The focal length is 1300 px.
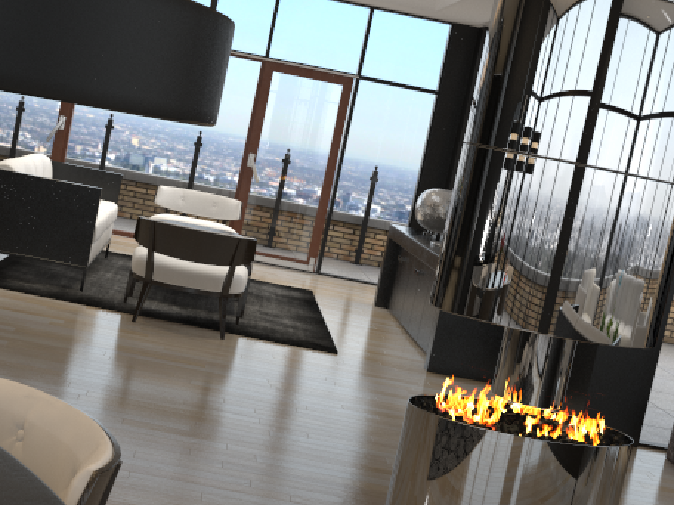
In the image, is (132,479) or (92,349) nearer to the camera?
(132,479)

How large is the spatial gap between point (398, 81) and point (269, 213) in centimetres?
184

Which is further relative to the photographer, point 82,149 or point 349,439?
point 82,149

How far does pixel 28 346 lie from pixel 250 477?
210 cm

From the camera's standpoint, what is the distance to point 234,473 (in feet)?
17.3

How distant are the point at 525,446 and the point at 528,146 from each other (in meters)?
1.04

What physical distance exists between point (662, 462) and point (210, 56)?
703 centimetres

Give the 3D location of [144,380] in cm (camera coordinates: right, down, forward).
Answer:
(-99, 66, 665)

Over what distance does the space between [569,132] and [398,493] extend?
1415 mm

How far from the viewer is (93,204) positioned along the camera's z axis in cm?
887

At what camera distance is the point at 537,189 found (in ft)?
14.7

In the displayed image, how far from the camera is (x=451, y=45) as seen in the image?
42.9 ft

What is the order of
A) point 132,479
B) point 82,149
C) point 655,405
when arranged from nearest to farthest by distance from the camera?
point 132,479
point 655,405
point 82,149

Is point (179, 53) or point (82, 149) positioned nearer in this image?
point (179, 53)

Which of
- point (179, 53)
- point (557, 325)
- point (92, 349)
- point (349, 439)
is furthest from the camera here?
point (92, 349)

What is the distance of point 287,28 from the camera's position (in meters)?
13.0

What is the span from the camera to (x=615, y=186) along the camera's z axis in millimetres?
4527

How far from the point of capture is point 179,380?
22.4 ft

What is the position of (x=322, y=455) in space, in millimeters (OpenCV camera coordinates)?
(-66, 917, 5894)

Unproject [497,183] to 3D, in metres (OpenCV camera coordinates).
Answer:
(0.55, -0.24, 4.53)

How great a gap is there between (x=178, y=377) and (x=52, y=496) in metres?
4.85

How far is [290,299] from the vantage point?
1082cm

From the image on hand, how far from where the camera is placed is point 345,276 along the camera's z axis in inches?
526
